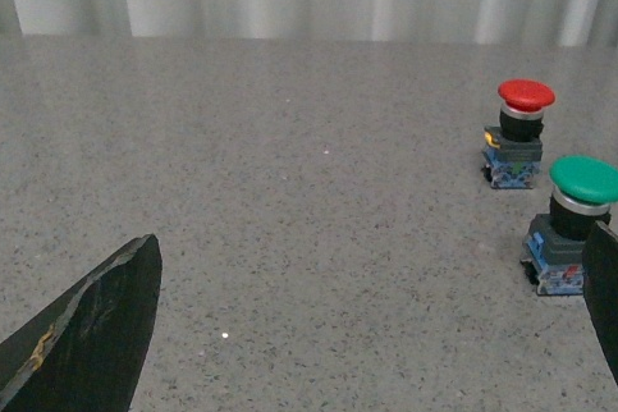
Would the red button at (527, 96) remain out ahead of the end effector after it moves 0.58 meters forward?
No.
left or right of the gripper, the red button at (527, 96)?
right
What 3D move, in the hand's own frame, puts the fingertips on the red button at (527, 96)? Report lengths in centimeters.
right 13.8, down 8.1, forward 24.2
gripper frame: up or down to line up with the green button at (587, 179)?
down
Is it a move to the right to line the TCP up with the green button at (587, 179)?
Yes.
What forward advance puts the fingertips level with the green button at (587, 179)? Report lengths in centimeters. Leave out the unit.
13.8
